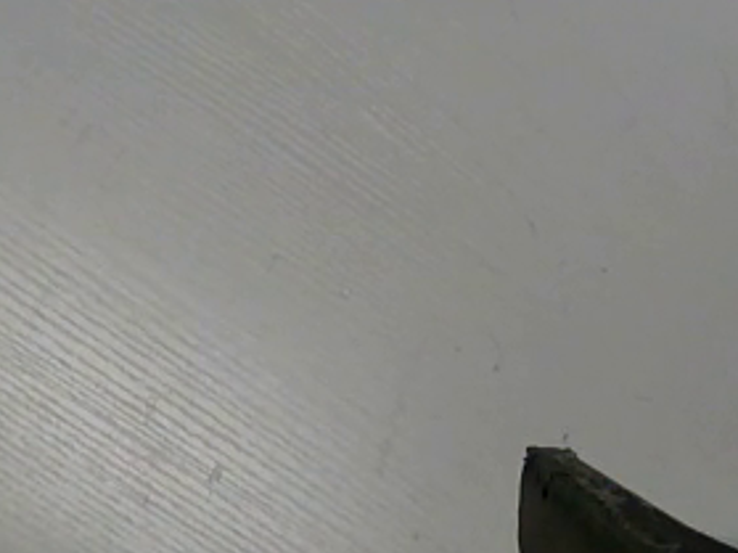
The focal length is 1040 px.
### Is the point at column 530, row 300 more in the foreground than the point at column 138, row 260?
no

### Would you say the point at column 678, row 504 or the point at column 218, row 496 is farther from the camera?
the point at column 678, row 504

### Quick one: depth of the point at column 501, row 38?
approximately 43.8cm

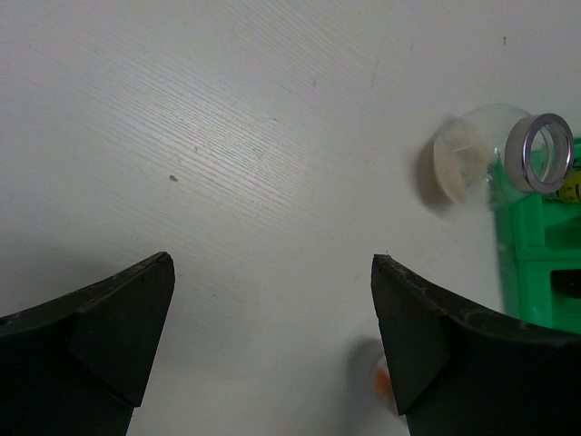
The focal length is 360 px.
### Is the point at column 531, row 33 more in the foreground than the point at column 317, row 189?
no

### Would you say the point at column 32, row 346 or the point at column 251, row 259 is farther from the camera?
the point at column 251, row 259

### Quick one: depth of the point at column 134, row 397?
approximately 11.1cm

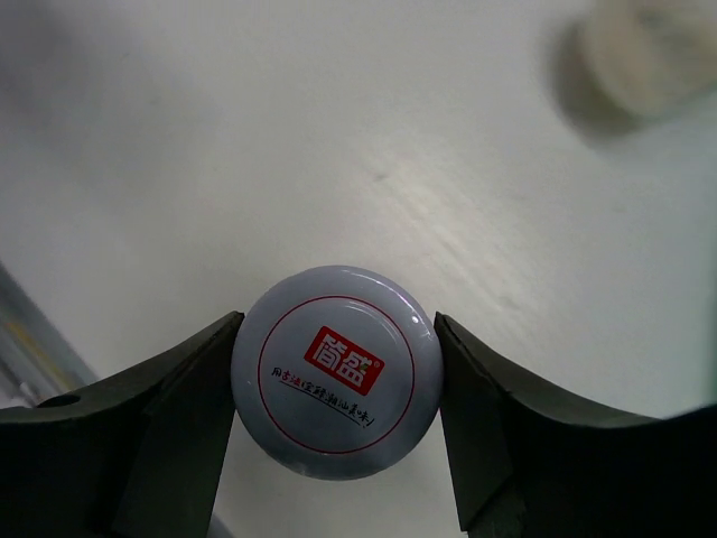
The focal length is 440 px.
### Is the point at column 28, row 99 more in the foreground than the point at column 506, row 519?
no

### Would you say the point at column 166, row 460 or the point at column 89, row 290 is farther from the camera?
the point at column 89, row 290

### Quick one: depth of the point at column 34, row 63?
approximately 25.7cm

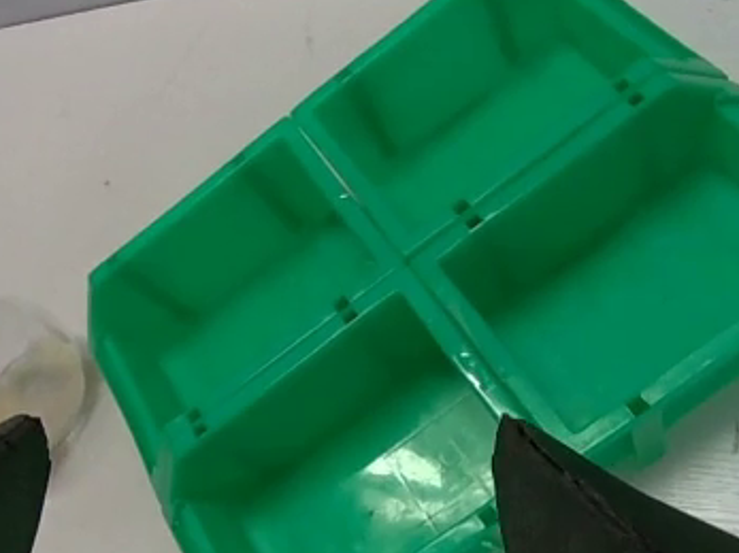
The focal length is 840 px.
### Would you say the point at column 567, row 505 or the point at column 458, row 203 is farther from the camera?
the point at column 458, row 203

### Quick one: depth of the point at column 571, row 122?
approximately 39.2cm

